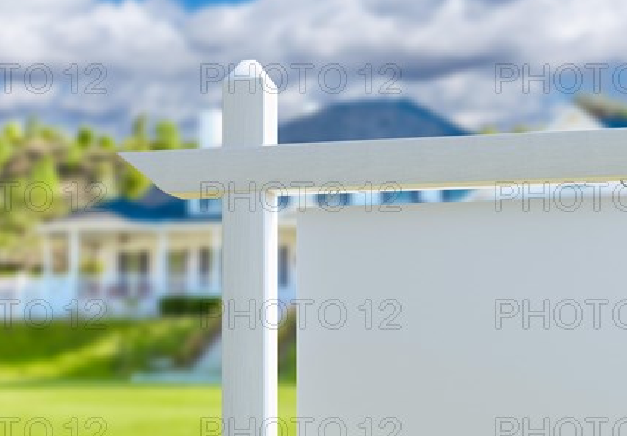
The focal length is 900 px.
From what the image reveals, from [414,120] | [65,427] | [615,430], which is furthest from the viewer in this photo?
[414,120]

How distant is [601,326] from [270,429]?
1.04 m

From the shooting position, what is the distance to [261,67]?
9.50ft

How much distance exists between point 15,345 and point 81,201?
7.46 meters

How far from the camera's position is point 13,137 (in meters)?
32.5

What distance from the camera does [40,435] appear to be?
10.3 metres

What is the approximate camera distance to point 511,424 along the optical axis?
2.62m

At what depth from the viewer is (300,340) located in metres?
2.78

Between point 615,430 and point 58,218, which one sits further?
point 58,218

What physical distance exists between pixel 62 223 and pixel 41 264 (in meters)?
5.07

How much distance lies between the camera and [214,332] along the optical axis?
17.5 metres

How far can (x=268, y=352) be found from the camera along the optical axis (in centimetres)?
276

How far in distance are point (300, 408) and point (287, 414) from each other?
333 inches

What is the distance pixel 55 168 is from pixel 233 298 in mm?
28988

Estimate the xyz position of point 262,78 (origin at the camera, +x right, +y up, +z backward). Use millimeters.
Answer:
(-158, 435, -2836)

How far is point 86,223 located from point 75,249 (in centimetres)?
74

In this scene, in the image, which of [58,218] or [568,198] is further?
[58,218]

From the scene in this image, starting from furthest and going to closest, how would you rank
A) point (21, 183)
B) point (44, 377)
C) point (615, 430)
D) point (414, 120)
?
point (21, 183) > point (414, 120) > point (44, 377) > point (615, 430)

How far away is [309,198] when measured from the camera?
3175mm

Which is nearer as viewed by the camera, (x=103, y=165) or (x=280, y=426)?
(x=280, y=426)

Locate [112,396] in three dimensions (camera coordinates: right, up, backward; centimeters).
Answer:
(-308, -275, -1382)

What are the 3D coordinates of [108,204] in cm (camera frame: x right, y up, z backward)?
(-508, 34, -2245)

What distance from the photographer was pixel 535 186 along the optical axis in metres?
2.70
